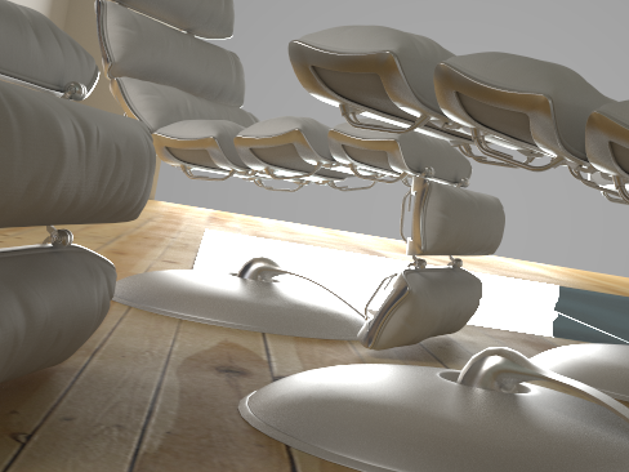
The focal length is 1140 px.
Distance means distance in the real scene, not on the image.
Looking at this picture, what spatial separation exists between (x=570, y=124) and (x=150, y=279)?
1.21m

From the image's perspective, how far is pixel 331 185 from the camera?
2354 millimetres

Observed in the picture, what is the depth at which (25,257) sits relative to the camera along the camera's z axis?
3.86ft

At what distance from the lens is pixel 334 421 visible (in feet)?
3.82

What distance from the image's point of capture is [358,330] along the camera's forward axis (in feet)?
6.84

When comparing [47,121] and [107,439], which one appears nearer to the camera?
[47,121]

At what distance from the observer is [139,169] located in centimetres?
125

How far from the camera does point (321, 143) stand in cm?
198

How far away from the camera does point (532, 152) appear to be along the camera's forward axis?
1.45 metres

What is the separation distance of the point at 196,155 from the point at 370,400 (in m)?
0.90

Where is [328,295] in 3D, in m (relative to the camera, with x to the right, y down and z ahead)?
(0.03, 0.11, 2.22)

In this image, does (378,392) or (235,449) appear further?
(378,392)

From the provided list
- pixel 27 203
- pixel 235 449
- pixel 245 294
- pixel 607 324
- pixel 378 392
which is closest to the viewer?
pixel 27 203

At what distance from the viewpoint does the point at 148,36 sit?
2097 millimetres

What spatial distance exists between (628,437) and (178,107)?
114cm

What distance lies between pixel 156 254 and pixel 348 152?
142 cm

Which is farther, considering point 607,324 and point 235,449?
point 607,324

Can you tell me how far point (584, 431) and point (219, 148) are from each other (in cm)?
96

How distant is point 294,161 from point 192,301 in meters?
0.30

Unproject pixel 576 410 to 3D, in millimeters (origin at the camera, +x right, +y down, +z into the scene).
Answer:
(292, 195, 1260)

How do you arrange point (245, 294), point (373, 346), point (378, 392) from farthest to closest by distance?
1. point (245, 294)
2. point (373, 346)
3. point (378, 392)

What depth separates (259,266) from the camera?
2.19 meters

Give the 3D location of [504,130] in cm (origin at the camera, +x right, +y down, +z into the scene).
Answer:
(19, -10, 112)
